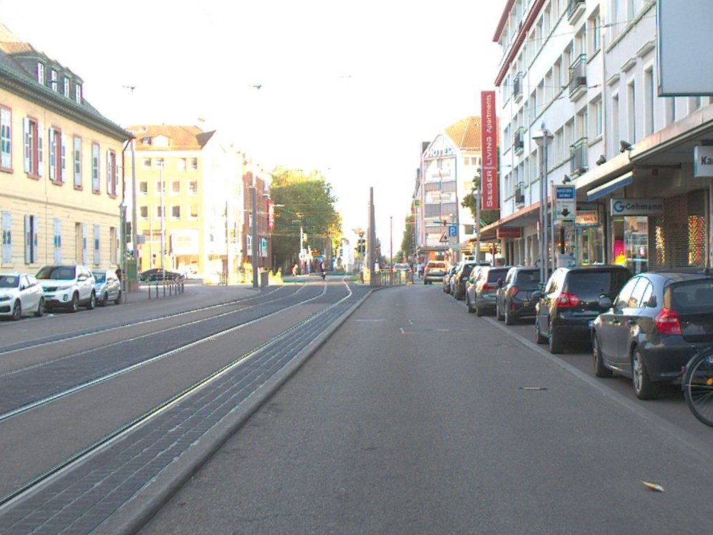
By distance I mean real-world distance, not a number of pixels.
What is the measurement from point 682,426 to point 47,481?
5.95 meters

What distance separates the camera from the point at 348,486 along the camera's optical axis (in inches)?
317

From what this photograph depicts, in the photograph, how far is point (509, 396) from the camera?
13.6 meters

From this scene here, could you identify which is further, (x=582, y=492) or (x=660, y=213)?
(x=660, y=213)

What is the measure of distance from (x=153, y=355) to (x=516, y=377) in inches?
266

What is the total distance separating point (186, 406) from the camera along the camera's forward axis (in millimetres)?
12328

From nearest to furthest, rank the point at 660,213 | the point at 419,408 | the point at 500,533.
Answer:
the point at 500,533 → the point at 419,408 → the point at 660,213

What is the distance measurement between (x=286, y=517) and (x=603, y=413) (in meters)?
5.73

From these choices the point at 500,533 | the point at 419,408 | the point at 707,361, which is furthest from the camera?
the point at 419,408

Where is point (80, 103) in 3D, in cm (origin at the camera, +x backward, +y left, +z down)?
(-6379, 1507, -856)

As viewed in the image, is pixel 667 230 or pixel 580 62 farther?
pixel 580 62

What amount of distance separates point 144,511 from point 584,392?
821 cm

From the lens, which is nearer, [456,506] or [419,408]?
[456,506]

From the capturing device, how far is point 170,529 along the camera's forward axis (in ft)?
22.3

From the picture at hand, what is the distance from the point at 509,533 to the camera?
6639mm

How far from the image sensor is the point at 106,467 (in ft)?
28.1

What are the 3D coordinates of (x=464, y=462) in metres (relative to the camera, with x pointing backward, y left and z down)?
(-9.07, -0.86, 1.47)

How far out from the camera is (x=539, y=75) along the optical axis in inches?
2116

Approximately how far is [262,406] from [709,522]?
632 cm

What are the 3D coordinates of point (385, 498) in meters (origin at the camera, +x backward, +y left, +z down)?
(-7.65, -0.19, 1.47)

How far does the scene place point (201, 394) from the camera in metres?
13.3

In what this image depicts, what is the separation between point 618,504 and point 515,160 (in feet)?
197

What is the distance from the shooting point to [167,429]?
1039 cm
